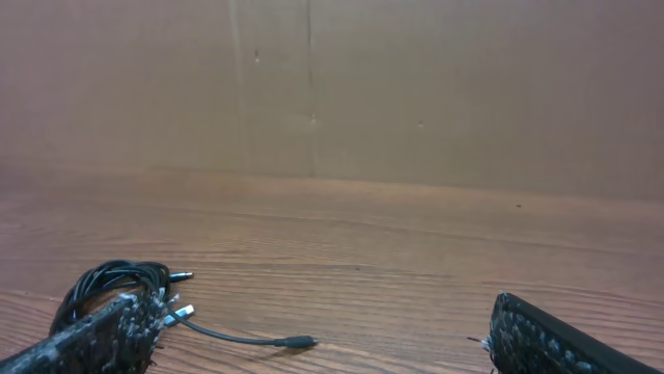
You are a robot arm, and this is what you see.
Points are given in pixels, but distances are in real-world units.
Going straight from point <636, 358> to point <106, 301> covers fifty-one centimetres.
Of the two, point <77, 70> and point <573, 303>, the one nearest the camera is point <573, 303>.
As the crow flies, point <17, 312> to point <259, 159> is forty-one centimetres.
Point <62, 122> has a depth from the camera of seventy-four centimetres.
Point <636, 358> lies at roughly twenty-eight centimetres from the camera.
